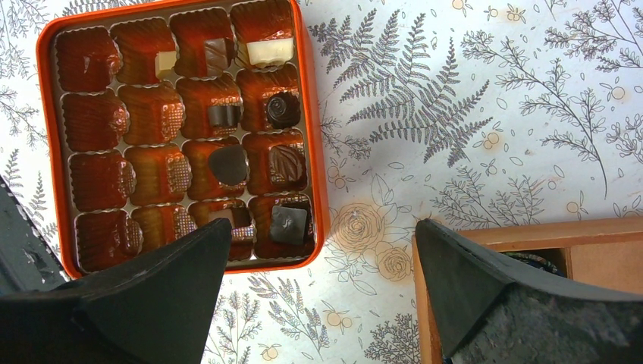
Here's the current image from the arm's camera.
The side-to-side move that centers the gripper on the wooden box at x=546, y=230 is 15 cm to the right.
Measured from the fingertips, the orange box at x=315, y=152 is 8 cm away.
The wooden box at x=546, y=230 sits 23 cm from the camera.
